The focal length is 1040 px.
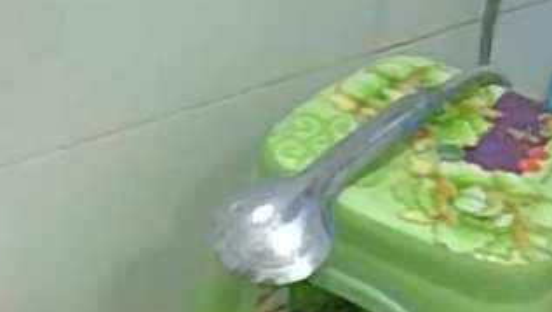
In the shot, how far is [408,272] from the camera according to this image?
68.9cm

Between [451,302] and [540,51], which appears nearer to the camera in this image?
[451,302]

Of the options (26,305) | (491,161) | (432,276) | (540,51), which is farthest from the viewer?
(540,51)

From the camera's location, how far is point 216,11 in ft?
4.178

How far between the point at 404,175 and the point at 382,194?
2.7 centimetres

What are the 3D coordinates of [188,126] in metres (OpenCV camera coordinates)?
(-0.074, -0.025, 0.901)

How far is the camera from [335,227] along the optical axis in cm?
69.9

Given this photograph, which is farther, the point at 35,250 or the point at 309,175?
the point at 35,250

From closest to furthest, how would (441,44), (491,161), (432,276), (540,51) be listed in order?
1. (432,276)
2. (491,161)
3. (441,44)
4. (540,51)

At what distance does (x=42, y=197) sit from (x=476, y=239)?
342 millimetres

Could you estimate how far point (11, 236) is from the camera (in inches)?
32.42

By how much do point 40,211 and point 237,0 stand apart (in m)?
0.522

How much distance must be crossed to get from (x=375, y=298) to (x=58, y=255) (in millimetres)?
277

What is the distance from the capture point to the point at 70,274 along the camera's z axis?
2.834 feet

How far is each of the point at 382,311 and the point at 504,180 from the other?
0.436 ft

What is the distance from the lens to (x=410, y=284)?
691 mm

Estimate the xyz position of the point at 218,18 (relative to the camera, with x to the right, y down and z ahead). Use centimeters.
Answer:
(-7.0, -16.8, 128.6)

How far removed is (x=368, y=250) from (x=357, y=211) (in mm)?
27

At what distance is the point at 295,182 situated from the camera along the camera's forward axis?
0.710m

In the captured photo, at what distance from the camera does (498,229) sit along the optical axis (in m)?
0.692

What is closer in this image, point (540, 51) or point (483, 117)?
point (483, 117)

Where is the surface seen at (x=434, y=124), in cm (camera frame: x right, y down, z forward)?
(12.1, -2.4, 79.2)

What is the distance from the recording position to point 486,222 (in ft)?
2.283
